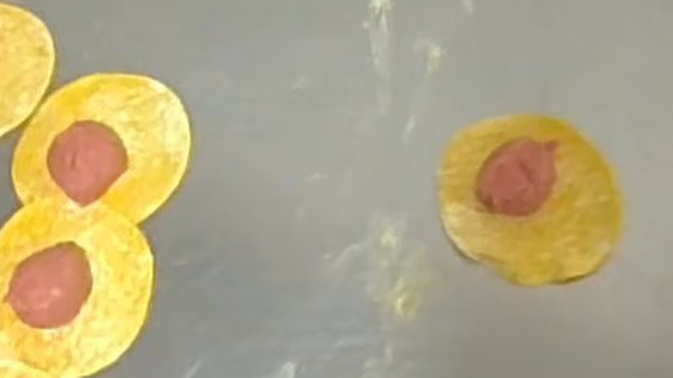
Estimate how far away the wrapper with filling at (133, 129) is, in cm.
53.4
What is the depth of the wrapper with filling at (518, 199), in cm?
51.1
